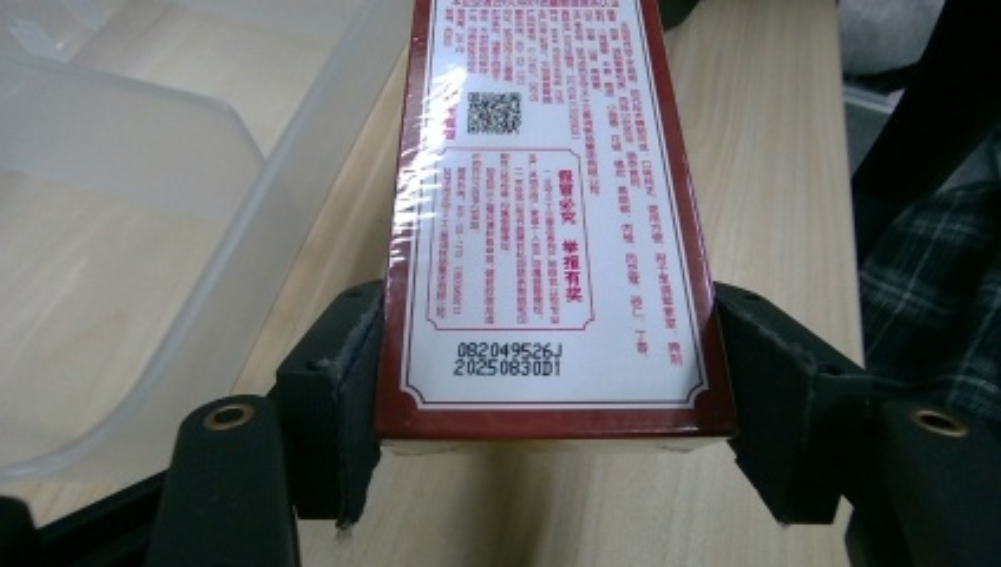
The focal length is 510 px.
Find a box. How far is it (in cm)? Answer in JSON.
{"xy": [553, 348], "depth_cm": 7.5}
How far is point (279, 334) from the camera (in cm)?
16.1
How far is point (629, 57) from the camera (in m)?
0.099
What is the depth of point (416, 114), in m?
0.093
